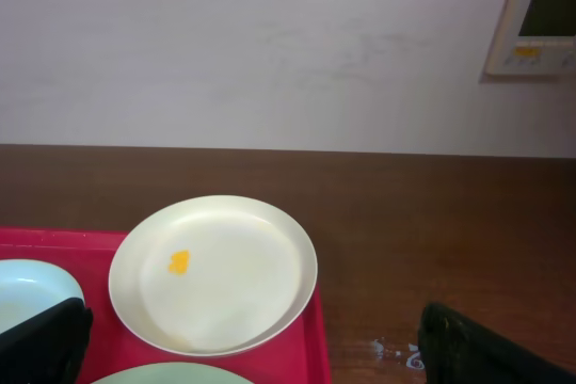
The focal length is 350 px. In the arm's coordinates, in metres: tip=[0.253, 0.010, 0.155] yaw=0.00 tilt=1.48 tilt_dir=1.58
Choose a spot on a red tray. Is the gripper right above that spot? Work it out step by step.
Red tray: at (289, 361)
Spot straight below the gripper: below the picture
Gap right in the picture: about 0.028 m
Gap up in the picture: about 0.101 m
Picture right, in the arm's axes = (cos(yaw), sin(yaw)) = (cos(0.00), sin(0.00)) = (1.000, 0.000)
Picture up, in the arm's axes = (-sin(yaw), cos(yaw)) = (0.000, 1.000)
Move = gap right * picture right + gap up * picture up = 0.028 * (1.000, 0.000) + 0.101 * (0.000, 1.000) = (0.028, 0.101) m
Target = tip + move = (0.253, 0.010) + (0.028, 0.101) = (0.281, 0.111) m
Distance to move = sqrt(0.028^2 + 0.101^2) = 0.105 m
Lined up (within 0.02 m)? 0.105 >= 0.02, so no
